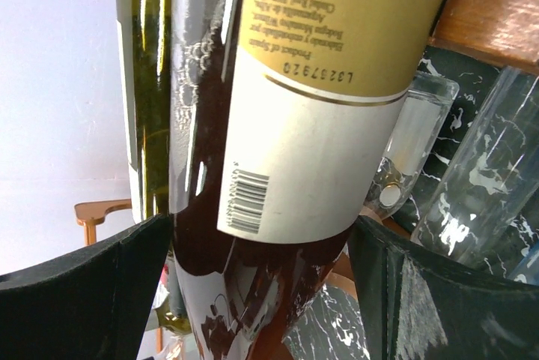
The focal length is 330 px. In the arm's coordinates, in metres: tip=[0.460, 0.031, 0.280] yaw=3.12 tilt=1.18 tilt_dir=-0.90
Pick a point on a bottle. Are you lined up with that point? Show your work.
Bottle: at (287, 151)
Going straight down, the gripper lands at: (506, 189)
Error right in the picture ≈ 0.060 m, ignoring height (the point only appears left of the landing spot because of the viewpoint)
Error up in the picture ≈ 0.030 m
Picture right, in the arm's axes = (cos(yaw), sin(yaw)) = (cos(3.12), sin(3.12)) = (-1.000, 0.022)
Picture up, in the arm's axes = (-sin(yaw), cos(yaw)) = (-0.022, -1.000)
Move = error right × picture right + error up × picture up = 0.060 × (-1.000, 0.022) + 0.030 × (-0.022, -1.000) = (-0.061, -0.029) m
Target = tip + move = (0.460, 0.031) + (-0.061, -0.029) = (0.399, 0.002) m
Distance to move = √((-0.061)² + (-0.029)²) = 0.068 m
Lined up (within 0.02 m)? 0.068 ≥ 0.02, so no
